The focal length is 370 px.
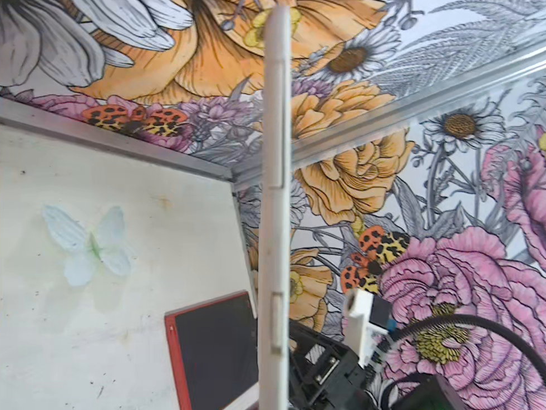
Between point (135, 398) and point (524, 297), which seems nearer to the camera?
point (135, 398)

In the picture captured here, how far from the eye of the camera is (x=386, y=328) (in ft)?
1.327

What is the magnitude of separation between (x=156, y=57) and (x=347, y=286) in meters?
0.511

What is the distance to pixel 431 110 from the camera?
0.665m

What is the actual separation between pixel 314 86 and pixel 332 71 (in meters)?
0.038

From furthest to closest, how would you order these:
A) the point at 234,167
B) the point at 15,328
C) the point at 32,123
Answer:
the point at 234,167, the point at 32,123, the point at 15,328

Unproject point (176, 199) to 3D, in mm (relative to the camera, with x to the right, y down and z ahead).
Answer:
(-150, -7, 582)

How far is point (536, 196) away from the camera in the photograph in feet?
1.984

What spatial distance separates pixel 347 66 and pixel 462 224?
1.088 ft

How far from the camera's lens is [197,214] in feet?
2.034

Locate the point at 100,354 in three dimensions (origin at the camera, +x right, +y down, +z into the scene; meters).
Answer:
(-0.183, 0.148, 0.391)

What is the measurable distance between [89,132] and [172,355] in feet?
0.939

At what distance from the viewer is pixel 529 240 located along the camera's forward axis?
60.3 cm

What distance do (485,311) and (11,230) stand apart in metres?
0.675

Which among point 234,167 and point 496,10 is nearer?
point 496,10

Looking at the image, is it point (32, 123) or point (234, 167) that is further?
point (234, 167)

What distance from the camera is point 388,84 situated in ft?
2.000

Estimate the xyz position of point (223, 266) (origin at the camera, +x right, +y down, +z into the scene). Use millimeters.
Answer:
(-86, 101, 646)

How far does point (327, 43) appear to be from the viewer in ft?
1.517

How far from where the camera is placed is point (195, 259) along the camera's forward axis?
1.909 ft

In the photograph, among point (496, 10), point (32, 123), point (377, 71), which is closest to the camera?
point (32, 123)

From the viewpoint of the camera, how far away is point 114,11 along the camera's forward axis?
335mm

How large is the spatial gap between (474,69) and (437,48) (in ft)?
0.441
